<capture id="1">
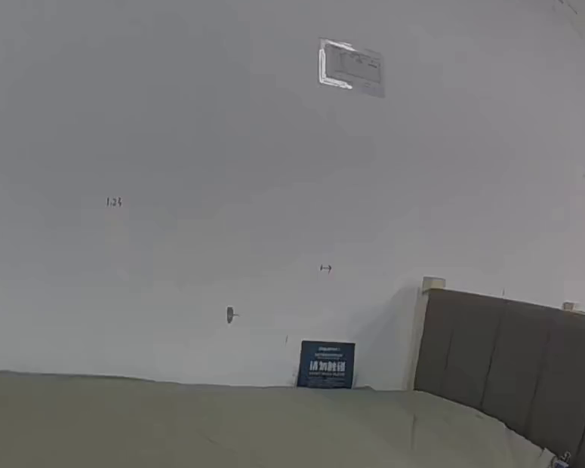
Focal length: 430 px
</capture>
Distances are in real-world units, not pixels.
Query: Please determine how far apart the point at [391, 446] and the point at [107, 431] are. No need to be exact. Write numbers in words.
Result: fifty-six centimetres
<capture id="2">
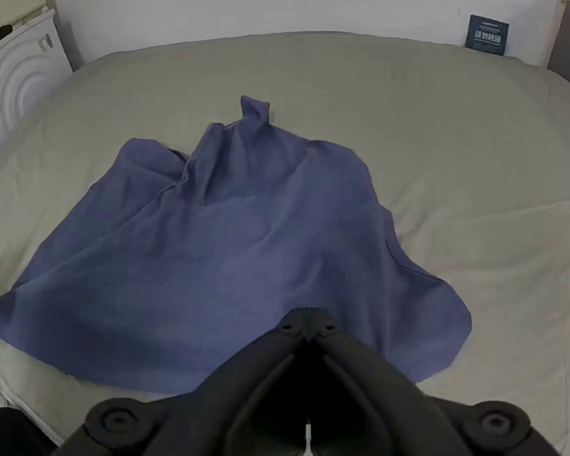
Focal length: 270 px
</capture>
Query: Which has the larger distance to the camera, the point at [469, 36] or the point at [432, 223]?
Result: the point at [469, 36]
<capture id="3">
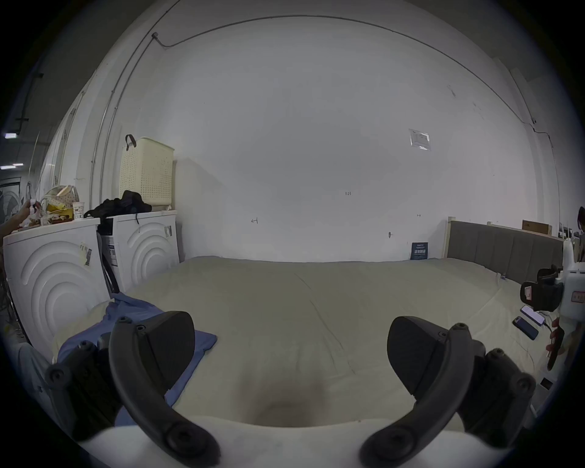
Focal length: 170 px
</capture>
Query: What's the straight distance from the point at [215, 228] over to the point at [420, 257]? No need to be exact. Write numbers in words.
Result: one hundred sixty-six centimetres
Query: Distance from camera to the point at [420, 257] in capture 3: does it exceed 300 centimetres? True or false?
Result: false
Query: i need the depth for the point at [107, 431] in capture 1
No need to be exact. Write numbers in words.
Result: sixty-seven centimetres
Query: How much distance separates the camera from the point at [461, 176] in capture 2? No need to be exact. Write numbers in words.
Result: thirty-four centimetres
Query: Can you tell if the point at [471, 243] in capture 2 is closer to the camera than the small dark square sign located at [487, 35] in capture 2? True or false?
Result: true
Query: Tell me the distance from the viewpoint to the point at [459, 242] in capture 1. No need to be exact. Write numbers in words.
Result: one hundred thirty-six centimetres
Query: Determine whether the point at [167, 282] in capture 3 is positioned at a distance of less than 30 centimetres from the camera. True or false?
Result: false
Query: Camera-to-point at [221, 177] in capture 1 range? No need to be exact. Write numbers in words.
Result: one hundred seventeen centimetres
